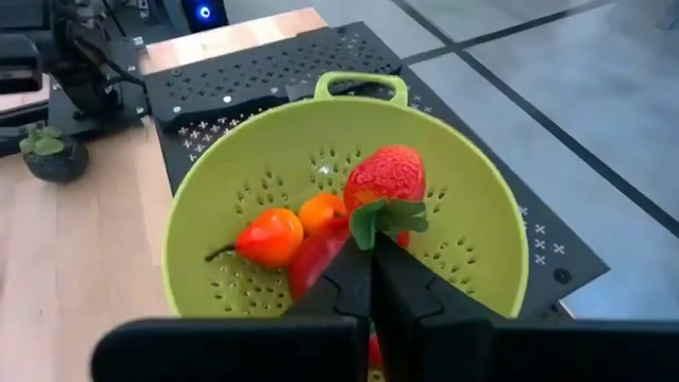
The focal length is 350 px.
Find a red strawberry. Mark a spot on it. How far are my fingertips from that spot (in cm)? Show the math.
Where the fingertips would meet: at (371, 248), depth ~ 10.9 cm
Red strawberry: at (387, 176), depth ~ 10.6 cm
Ahead = object depth - fingertip depth = 10.6 - 10.9 = -0.3 cm
Right of the fingertips ~ 0.5 cm
Down from the fingertips ~ -2.2 cm
Total distance = sqrt(ahead**2 + right**2 + down**2) = sqrt((-0.3)**2 + 0.5**2 + (-2.2)**2) = 2.3 cm
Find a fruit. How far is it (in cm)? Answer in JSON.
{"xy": [324, 208], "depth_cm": 18.7}
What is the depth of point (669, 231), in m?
1.333
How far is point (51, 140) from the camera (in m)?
0.401
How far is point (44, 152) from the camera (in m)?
0.394
